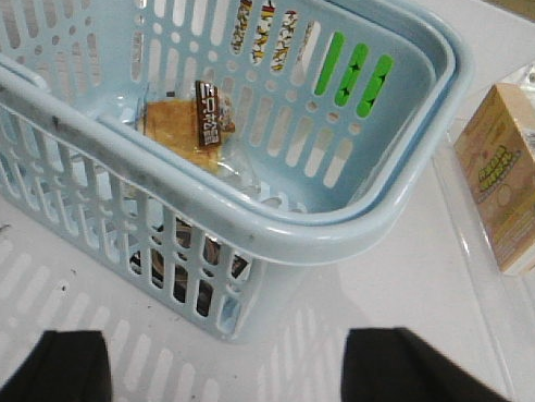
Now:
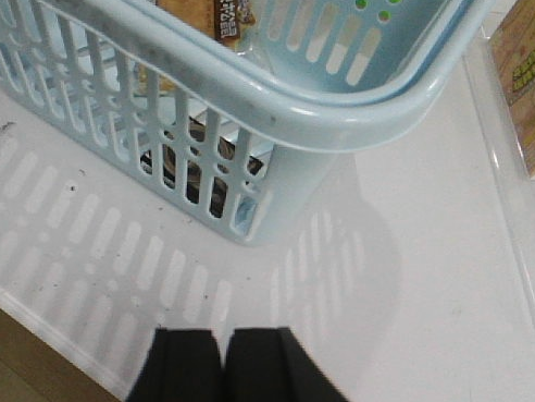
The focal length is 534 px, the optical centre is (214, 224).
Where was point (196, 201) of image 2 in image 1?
[183, 300]
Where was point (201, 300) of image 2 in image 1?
[188, 400]
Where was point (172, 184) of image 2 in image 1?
[160, 284]
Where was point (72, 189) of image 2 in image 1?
[63, 288]
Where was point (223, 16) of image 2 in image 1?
[206, 125]
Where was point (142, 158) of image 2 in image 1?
[132, 259]
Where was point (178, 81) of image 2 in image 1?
[165, 201]
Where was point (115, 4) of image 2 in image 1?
[109, 136]
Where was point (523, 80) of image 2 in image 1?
[488, 181]
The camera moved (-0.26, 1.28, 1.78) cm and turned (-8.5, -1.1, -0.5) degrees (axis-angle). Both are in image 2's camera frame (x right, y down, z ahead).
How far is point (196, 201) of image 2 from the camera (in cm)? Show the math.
In image 1: (183, 300)
Lens distortion: small
Without the rotation = (183, 300) rotated by (8.5, 1.1, 0.5) degrees = (193, 220)
Shift in y = 220 - 201 = 19 px
Pixels from centre = 220 - 224 = -4 px
Depth = (focal length * move down - pixels from centre * move ahead) / shift = (534 * 1.28 - (-4) * 1.78) / 19 = (683.52 - (-7.12)) / 19 = 690.64 / 19 = 36.3 cm
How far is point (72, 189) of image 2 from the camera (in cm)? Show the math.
In image 1: (63, 288)
Lens distortion: small
Without the rotation = (63, 288) rotated by (8.5, 1.1, 0.5) degrees = (75, 207)
Shift in y = 207 - 189 = 18 px
Pixels from centre = 207 - 224 = -17 px
Depth = (focal length * move down - pixels from centre * move ahead) / shift = (534 * 1.28 - (-17) * 1.78) / 18 = (683.52 - (-30.26)) / 18 = 713.78 / 18 = 39.7 cm
